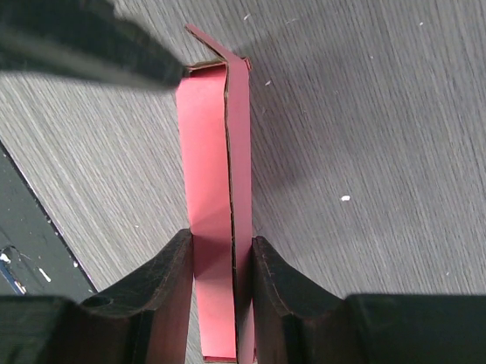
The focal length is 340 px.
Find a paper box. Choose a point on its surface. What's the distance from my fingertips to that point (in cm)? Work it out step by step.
Where the fingertips would meet: at (222, 239), depth ~ 14.9 cm
Paper box: at (212, 98), depth ~ 10.9 cm
Ahead = object depth - fingertip depth = 10.9 - 14.9 = -4.0 cm
Right of the fingertips ~ -0.2 cm
Down from the fingertips ~ -5.0 cm
Straight-line distance = sqrt(ahead**2 + right**2 + down**2) = sqrt((-4.0)**2 + (-0.2)**2 + (-5.0)**2) = 6.4 cm
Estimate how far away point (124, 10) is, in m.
0.181
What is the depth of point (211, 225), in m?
0.128
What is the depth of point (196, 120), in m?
0.114
